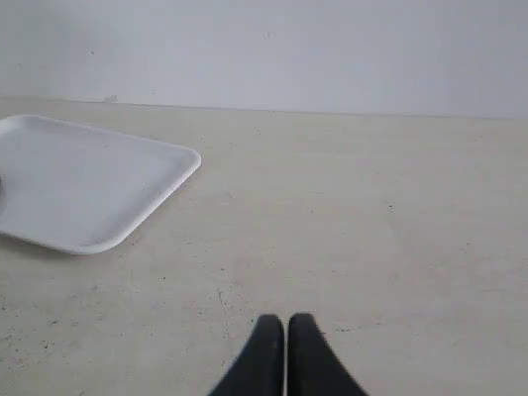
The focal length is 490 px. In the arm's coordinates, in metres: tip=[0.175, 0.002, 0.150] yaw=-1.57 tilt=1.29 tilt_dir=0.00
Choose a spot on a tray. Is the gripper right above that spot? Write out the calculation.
Tray: at (84, 184)
Where the gripper would land: below the picture
Error right in the picture ≈ -0.198 m
Error up in the picture ≈ 0.337 m
Picture right, in the arm's axes = (cos(yaw), sin(yaw)) = (cos(-1.57), sin(-1.57)) = (0.001, -1.000)
Picture up, in the arm's axes = (-sin(yaw), cos(yaw)) = (1.000, 0.001)
Move = error right × picture right + error up × picture up = -0.198 × (0.001, -1.000) + 0.337 × (1.000, 0.001) = (0.337, 0.198) m
Goal = tip + move = (0.175, 0.002) + (0.337, 0.198) = (0.512, 0.200) m
Distance to move = √(0.337² + 0.198²) = 0.391 m
Lined up (within 0.02 m)? 0.391 ≥ 0.02, so no
